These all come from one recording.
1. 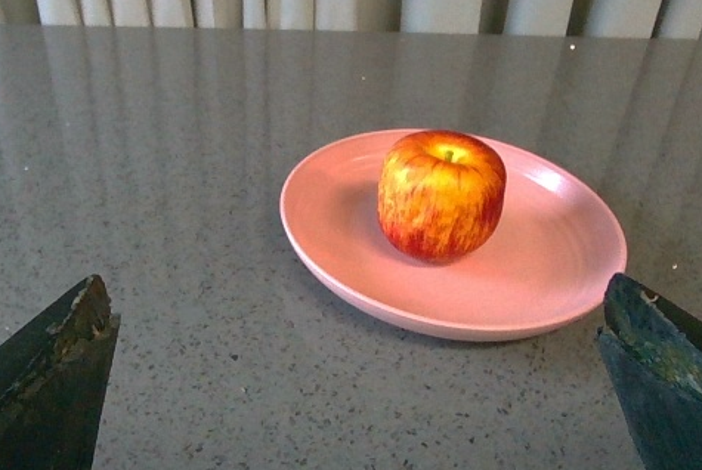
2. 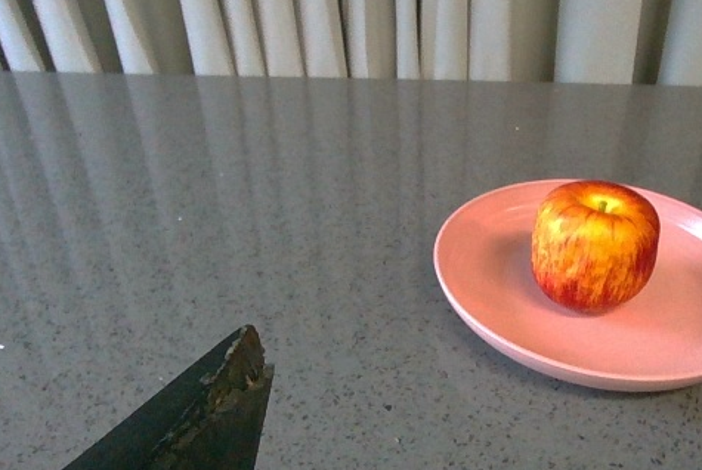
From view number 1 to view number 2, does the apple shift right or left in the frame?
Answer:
right
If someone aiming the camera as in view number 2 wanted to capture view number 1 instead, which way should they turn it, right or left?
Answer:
right
